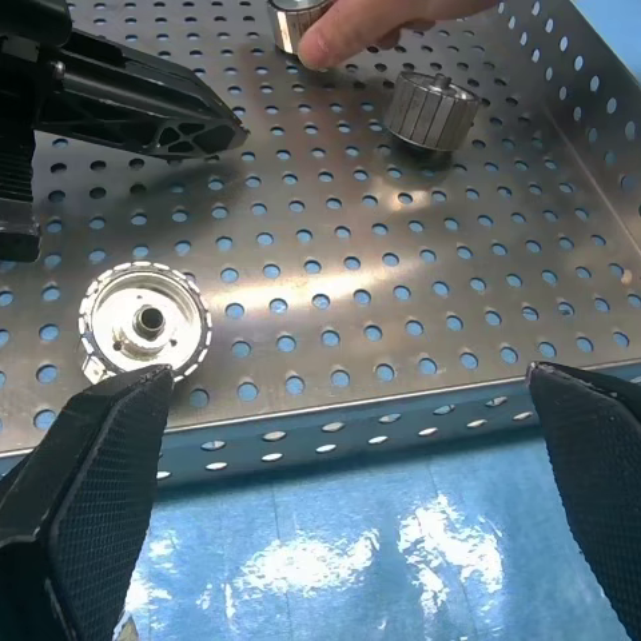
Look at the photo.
<question>check: width of the metal roller at (432, 112) < 1.5 centimetres?</question>
<answer>Nope</answer>
<question>Camera-to-metal roller at (432, 112) range? [cm] Round it. Reply in plain English.</question>
<answer>Judging by eye, the metal roller at (432, 112) is 21 centimetres from the camera.</answer>
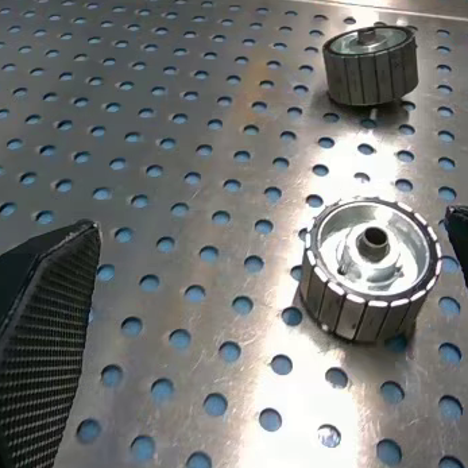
<question>Camera-to-metal roller at (371, 254) range? [cm] Round it. Reply in plain English.</question>
<answer>Judging by eye, the metal roller at (371, 254) is 17 centimetres from the camera.</answer>
